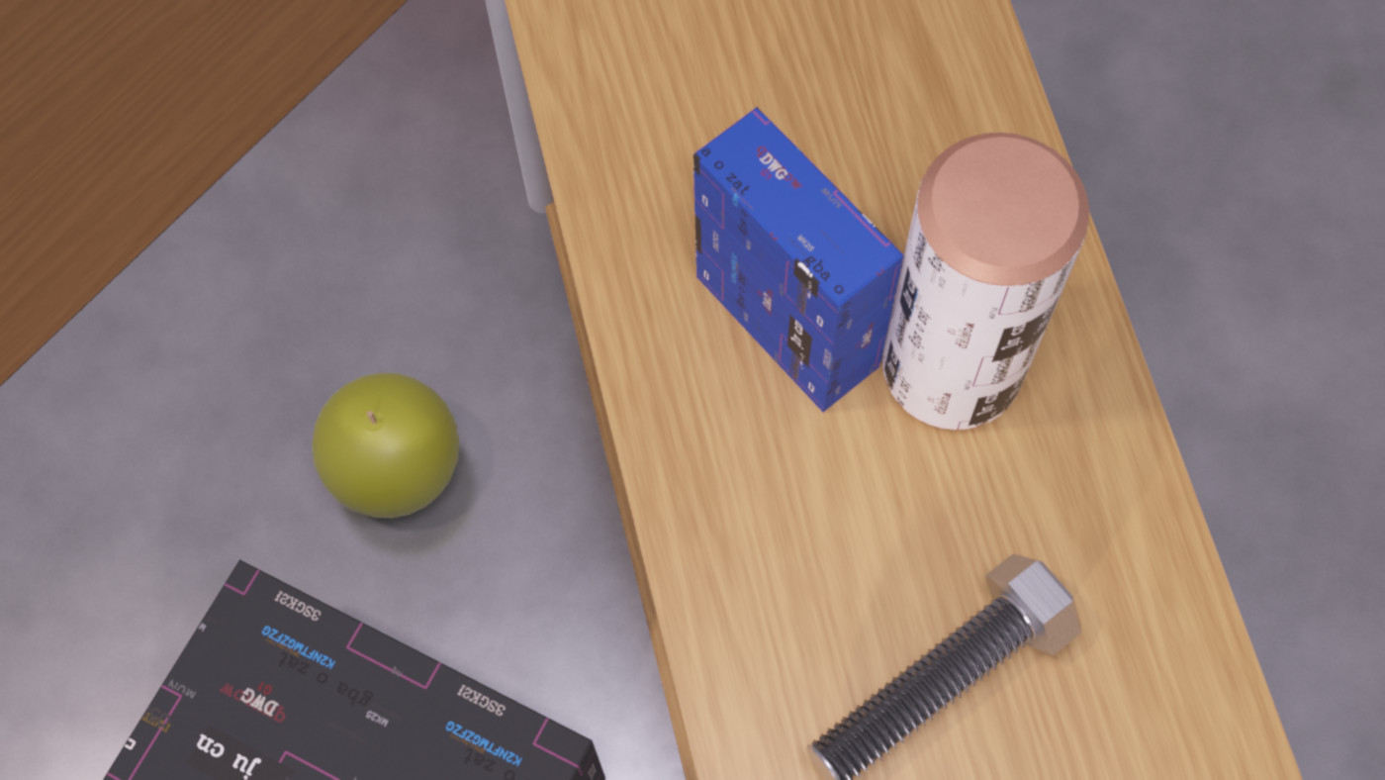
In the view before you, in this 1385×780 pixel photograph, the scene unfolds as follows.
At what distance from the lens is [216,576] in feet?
2.770

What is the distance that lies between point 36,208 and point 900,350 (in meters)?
1.487

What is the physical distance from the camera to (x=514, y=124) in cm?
83.4

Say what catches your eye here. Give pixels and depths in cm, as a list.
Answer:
- box (792, 258): 57.6 cm
- can (981, 276): 53.5 cm

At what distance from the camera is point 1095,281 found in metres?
0.677

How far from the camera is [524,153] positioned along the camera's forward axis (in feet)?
2.815

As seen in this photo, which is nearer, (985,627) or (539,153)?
(985,627)

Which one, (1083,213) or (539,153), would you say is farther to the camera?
(539,153)

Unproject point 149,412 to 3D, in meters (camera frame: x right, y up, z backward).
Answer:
(-0.270, -0.011, -0.876)

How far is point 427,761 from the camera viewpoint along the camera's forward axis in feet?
2.345

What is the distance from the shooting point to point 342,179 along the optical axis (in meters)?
0.923

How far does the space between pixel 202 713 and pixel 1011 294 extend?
1.268ft

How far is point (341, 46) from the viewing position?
194.7cm

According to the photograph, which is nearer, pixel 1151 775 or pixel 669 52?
pixel 1151 775

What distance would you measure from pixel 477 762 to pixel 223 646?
119 mm

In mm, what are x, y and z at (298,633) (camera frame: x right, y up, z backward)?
(-165, -101, -735)

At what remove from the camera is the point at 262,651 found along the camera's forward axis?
73.3cm

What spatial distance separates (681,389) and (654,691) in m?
0.211
